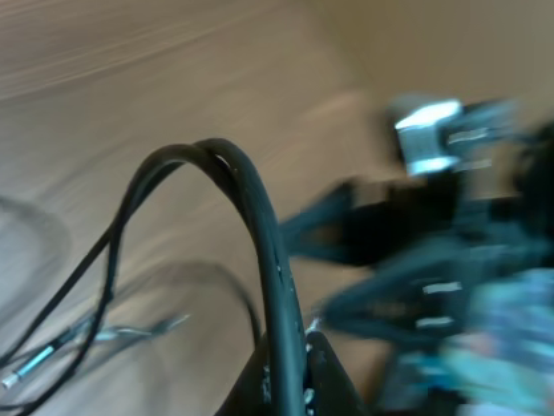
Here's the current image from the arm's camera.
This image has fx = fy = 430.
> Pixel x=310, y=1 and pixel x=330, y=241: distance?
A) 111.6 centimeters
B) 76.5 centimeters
B
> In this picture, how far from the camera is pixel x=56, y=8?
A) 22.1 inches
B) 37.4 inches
A
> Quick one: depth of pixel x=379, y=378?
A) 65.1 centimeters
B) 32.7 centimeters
A
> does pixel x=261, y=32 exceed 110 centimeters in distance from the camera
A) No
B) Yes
A
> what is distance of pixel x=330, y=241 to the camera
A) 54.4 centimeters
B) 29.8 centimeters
B
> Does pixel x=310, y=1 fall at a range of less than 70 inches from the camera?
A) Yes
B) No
A
